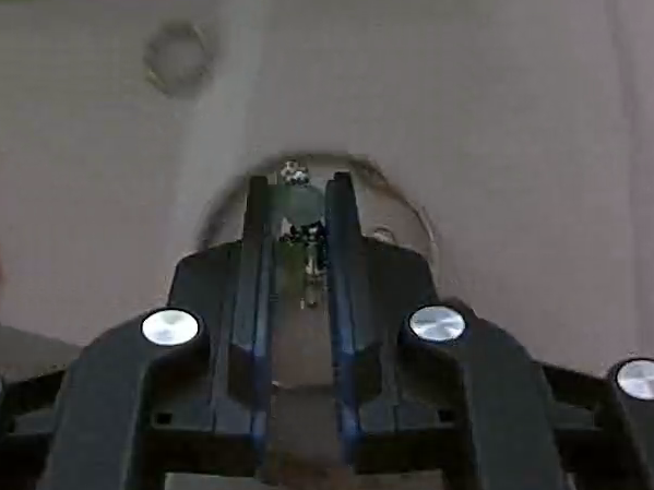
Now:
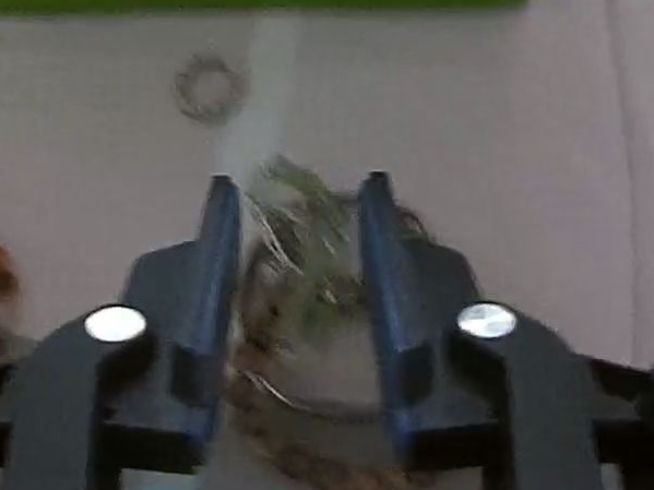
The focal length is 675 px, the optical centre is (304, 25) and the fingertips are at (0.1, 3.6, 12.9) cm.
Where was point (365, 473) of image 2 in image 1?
[340, 471]
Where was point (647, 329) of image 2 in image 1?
[651, 299]
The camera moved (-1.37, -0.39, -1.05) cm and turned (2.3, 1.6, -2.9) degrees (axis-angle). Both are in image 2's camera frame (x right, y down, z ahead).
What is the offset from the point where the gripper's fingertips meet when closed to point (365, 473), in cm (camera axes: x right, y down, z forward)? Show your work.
In image 1: (340, 471)
Lens distortion: too large to triangulate
Estimated depth ≈ 13.5 cm
Right of the camera ≈ 1.5 cm
Down from the camera ≈ 10.7 cm
From the fingertips = (right, down, depth) - fingertips = (1.5, 10.7, 13.5) - (0.1, 3.6, 12.9) = (1.4, 7.1, 0.6) cm
Between the fingers? no
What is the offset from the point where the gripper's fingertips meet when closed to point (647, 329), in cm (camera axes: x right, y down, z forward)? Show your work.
In image 1: (651, 299)
Lens distortion: too large to triangulate
Estimated depth ≈ 14.3 cm
Right of the camera ≈ 8.8 cm
Down from the camera ≈ 7.7 cm
From the fingertips = (right, down, depth) - fingertips = (8.8, 7.7, 14.3) - (0.1, 3.6, 12.9) = (8.7, 4.1, 1.4) cm
Between the fingers? no
